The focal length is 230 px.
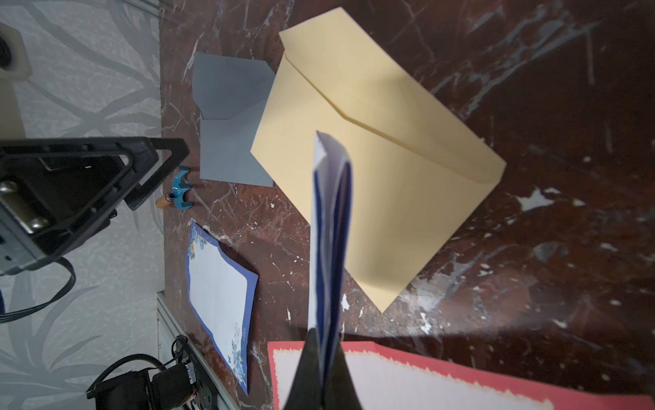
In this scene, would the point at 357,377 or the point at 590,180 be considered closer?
the point at 590,180

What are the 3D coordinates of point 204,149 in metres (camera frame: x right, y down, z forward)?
(-0.195, -0.089, 0.386)

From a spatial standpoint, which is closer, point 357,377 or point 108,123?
point 357,377

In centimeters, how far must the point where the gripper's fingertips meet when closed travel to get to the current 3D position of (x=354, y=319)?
10.4

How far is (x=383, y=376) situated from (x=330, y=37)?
0.813ft

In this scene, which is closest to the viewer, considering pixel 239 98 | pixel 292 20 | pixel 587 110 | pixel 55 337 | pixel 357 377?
pixel 587 110

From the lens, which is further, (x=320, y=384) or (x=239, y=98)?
(x=239, y=98)

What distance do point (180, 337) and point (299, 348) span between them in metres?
0.41

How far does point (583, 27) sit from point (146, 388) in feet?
2.06

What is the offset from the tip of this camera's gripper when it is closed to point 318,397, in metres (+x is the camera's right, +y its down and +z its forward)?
(-0.001, -0.003, -0.034)

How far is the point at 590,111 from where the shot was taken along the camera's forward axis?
99 mm

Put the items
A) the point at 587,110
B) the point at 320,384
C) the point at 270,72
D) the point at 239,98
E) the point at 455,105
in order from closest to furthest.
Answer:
the point at 320,384, the point at 587,110, the point at 455,105, the point at 270,72, the point at 239,98

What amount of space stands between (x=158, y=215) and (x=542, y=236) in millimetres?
788

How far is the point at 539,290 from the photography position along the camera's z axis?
11.2cm

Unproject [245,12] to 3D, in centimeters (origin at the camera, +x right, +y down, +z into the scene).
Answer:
(-9.4, -22.5, 28.6)

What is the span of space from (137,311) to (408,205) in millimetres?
801

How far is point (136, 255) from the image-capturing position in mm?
629

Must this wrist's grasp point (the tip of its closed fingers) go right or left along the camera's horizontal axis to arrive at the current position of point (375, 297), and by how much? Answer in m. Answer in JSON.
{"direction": "right", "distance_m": 0.041}

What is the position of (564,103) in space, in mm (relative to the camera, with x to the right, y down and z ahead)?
(111, -44, 104)

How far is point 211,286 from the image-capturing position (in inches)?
15.11

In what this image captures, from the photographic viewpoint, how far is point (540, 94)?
110mm

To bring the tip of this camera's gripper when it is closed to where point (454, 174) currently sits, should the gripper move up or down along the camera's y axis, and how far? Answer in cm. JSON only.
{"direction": "up", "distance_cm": 6.8}

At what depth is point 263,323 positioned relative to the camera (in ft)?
0.93

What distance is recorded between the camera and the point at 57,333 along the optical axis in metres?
0.54

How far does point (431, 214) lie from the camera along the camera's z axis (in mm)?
145

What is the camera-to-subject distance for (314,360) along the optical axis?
2.89 inches

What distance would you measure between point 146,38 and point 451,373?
86.9 cm
